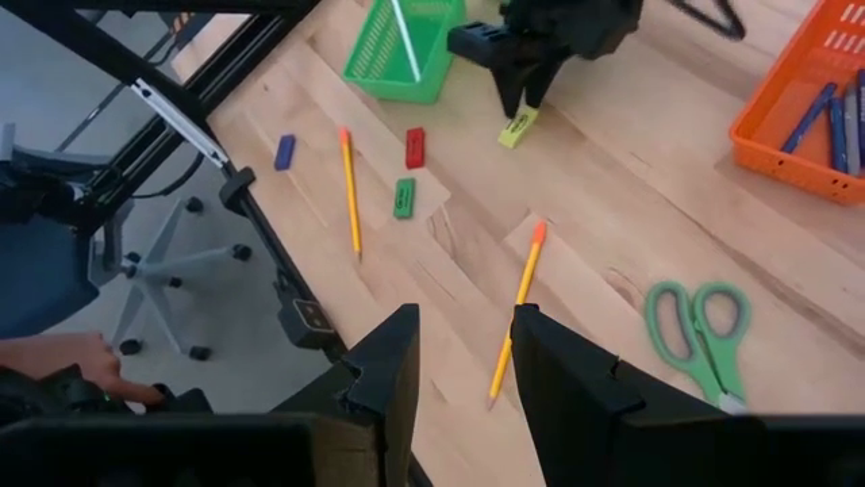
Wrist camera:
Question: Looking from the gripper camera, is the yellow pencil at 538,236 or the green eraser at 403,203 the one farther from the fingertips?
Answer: green eraser

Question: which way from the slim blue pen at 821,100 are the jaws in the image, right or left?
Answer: left

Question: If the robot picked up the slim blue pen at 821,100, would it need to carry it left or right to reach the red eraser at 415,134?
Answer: left

